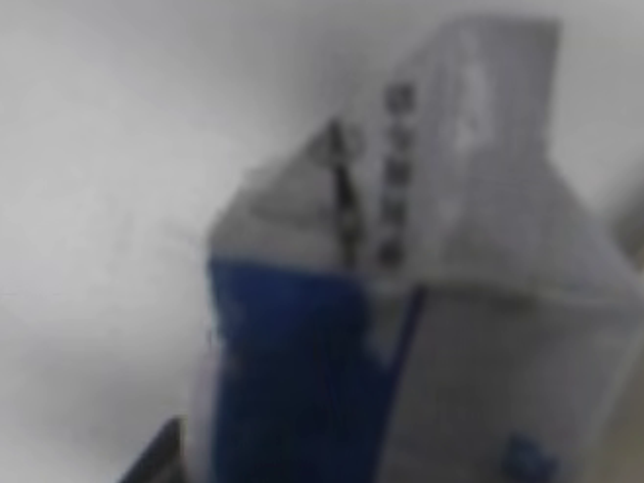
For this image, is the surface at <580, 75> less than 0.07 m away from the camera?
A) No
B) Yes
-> A
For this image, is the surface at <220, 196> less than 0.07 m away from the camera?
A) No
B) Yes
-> A
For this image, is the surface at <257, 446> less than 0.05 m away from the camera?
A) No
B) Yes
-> A
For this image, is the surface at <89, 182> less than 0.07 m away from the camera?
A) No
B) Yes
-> A
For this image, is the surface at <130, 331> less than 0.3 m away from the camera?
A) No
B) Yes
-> B
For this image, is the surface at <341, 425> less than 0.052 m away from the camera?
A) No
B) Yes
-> A
